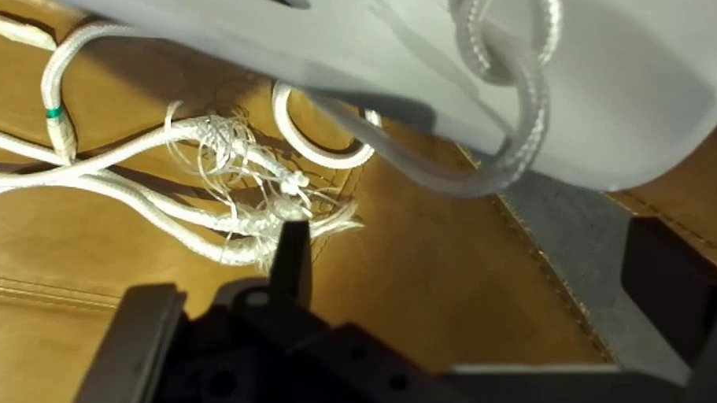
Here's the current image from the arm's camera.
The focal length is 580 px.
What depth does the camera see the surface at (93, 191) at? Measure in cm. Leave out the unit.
29.7
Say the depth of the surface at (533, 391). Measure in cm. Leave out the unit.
9.0
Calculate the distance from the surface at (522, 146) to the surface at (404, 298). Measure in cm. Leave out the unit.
13.9
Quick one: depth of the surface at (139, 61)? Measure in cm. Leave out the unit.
26.3
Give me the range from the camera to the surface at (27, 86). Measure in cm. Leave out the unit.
25.9
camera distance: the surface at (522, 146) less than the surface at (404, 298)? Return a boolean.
True
